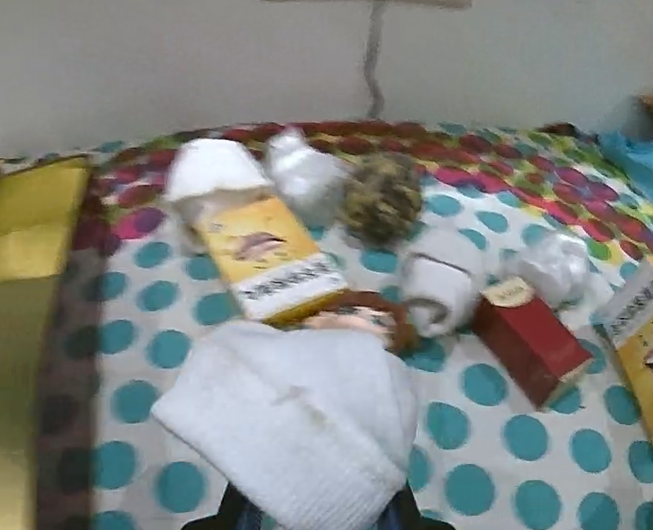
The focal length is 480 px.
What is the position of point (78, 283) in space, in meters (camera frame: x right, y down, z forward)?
(-0.129, 0.006, 0.228)

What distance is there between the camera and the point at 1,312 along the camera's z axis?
25.3 centimetres

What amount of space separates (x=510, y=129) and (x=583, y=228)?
153mm

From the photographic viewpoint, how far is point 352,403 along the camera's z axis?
3.79 inches

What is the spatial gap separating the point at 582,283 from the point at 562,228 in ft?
0.273

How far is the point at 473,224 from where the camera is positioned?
31.8 cm

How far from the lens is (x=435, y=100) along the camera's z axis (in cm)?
42.2

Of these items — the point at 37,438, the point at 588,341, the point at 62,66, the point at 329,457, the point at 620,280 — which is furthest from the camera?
the point at 62,66

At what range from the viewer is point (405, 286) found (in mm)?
234

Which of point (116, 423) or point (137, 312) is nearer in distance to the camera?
point (116, 423)

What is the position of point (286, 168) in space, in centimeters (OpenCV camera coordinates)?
(-2.5, -6.2, 30.2)

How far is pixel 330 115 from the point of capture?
16.81 inches

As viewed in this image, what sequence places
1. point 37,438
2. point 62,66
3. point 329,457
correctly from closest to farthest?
point 329,457 → point 37,438 → point 62,66

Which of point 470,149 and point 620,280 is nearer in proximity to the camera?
point 620,280

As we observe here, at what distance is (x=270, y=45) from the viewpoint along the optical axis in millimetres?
375

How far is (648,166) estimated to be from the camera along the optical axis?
1.194 feet

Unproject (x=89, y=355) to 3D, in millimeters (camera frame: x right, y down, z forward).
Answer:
(-128, 45, 235)

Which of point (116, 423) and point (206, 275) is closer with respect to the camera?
point (116, 423)

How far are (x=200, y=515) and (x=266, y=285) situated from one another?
0.111m

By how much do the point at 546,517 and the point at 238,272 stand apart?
0.188m

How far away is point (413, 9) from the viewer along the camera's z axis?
35.9cm

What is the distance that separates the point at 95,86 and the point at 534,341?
0.396 m

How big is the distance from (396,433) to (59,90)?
16.68 inches
